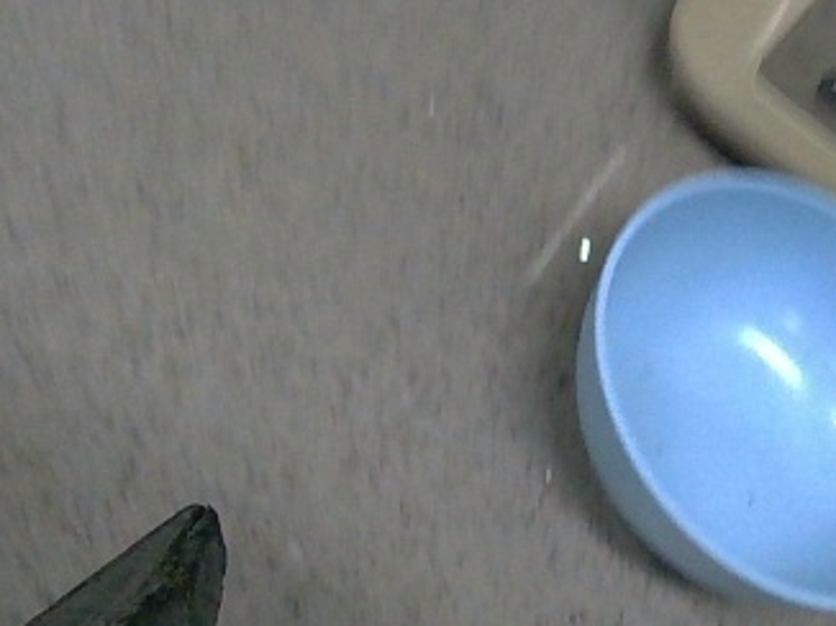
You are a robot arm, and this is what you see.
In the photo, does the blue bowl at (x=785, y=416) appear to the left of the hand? no
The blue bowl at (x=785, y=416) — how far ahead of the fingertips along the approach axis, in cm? ~21.5 cm
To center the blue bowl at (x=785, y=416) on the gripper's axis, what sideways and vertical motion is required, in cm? right 7.3 cm and down 12.5 cm
